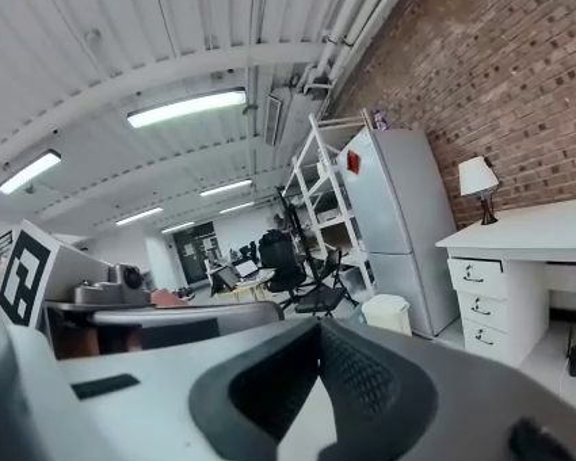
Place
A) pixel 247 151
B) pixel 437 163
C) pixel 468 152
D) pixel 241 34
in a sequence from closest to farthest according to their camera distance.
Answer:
pixel 468 152 < pixel 437 163 < pixel 241 34 < pixel 247 151

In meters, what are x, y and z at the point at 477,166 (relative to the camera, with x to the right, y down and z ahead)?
(0.959, -0.324, 0.753)

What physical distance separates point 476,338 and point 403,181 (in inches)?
41.40

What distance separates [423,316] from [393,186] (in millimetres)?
909

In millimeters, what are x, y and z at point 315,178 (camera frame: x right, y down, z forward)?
(445, -877, 3350)

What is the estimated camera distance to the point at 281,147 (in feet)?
13.908

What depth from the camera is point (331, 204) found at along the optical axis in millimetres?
2926

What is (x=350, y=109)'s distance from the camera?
2.187 meters

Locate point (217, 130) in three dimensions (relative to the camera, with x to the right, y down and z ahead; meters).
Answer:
(-1.189, -1.607, 3.123)

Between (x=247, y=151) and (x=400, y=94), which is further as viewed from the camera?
(x=247, y=151)

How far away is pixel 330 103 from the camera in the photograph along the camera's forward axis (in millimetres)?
2528

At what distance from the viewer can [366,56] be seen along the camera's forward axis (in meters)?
1.576

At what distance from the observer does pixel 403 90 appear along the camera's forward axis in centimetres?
135.1

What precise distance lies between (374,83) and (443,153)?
1.045 meters

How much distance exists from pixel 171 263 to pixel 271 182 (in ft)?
11.167

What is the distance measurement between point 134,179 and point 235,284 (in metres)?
3.250

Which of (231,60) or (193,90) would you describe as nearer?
(231,60)

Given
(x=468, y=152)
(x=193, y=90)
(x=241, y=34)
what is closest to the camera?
(x=468, y=152)

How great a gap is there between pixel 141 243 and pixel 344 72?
19.835ft

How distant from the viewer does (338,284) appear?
1969 millimetres

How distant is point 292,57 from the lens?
69.29 inches

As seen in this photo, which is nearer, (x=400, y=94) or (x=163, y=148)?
(x=400, y=94)

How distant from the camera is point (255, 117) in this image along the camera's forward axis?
120.46 inches
